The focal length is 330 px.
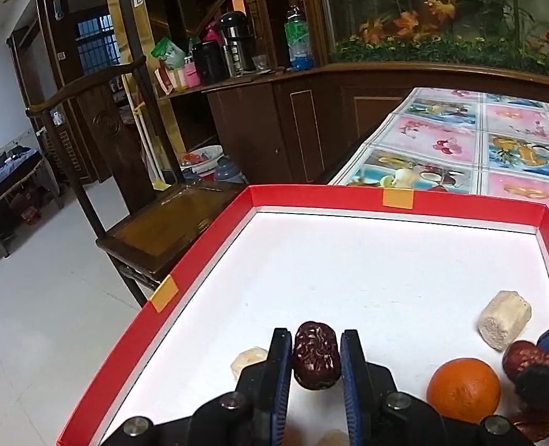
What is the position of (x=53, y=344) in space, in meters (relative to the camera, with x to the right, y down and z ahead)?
(-1.161, 0.574, 1.303)

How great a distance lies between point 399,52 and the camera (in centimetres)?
119.6

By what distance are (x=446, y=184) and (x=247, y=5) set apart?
1731 millimetres

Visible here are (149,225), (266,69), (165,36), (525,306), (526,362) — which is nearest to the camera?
(526,362)

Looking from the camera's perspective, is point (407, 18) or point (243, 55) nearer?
point (407, 18)

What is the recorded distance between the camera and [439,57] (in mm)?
1124

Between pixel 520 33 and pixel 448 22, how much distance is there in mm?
316

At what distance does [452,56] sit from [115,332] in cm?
188.7

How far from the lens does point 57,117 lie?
10.171 feet

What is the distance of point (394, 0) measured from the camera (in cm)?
109.1

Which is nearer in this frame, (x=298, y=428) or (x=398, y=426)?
(x=398, y=426)

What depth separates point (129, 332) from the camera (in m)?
0.181

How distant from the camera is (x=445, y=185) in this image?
12.09 inches

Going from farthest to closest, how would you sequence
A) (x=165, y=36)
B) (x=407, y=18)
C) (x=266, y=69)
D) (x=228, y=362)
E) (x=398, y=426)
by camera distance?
(x=165, y=36), (x=266, y=69), (x=407, y=18), (x=228, y=362), (x=398, y=426)

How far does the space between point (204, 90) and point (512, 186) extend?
1576mm

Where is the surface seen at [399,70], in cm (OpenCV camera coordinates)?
(49.9, -65.2, 118.7)

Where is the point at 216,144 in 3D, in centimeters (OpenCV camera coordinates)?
(-37.8, -50.8, 205.2)

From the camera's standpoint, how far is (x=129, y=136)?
0.997m

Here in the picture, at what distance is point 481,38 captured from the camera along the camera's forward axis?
0.998 metres

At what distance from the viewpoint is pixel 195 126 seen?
2070 millimetres

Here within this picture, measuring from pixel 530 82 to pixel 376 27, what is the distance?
0.695 meters

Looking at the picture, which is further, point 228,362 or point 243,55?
point 243,55

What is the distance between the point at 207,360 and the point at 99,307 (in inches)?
62.28
